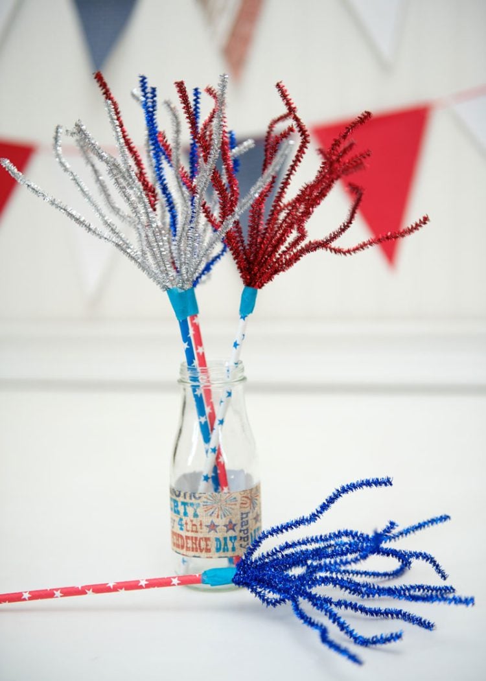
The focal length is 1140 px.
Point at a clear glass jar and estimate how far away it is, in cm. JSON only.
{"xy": [197, 479], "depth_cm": 71.0}
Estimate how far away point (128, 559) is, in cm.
74.4
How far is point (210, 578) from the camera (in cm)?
67.4
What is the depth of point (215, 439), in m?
0.69
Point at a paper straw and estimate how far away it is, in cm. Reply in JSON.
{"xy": [221, 409], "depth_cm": 68.8}
